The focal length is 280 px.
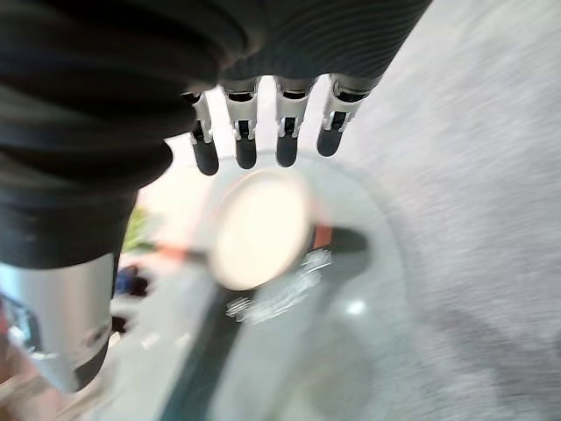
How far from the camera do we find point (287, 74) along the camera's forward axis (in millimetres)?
85

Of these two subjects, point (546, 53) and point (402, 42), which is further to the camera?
point (546, 53)

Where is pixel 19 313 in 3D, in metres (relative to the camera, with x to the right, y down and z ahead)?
(-0.049, 0.017, 0.054)

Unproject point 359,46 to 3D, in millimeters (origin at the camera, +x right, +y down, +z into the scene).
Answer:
(25, -50, 75)

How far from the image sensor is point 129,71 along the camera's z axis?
0.149 feet

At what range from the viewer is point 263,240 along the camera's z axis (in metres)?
0.400

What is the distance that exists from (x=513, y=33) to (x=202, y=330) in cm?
95.6

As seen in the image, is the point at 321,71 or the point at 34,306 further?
the point at 321,71

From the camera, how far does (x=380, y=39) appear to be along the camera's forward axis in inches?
2.93

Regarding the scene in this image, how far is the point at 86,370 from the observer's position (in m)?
0.071

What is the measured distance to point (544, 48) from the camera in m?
0.578

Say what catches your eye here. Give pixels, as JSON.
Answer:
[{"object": "plate", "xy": [260, 230]}]

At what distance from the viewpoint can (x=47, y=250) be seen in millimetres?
50

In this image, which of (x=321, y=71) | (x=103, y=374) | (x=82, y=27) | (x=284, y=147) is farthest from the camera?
(x=103, y=374)

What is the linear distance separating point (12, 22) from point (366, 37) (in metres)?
0.075

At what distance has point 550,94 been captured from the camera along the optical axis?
0.551 metres

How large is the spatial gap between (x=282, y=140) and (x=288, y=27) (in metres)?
0.108
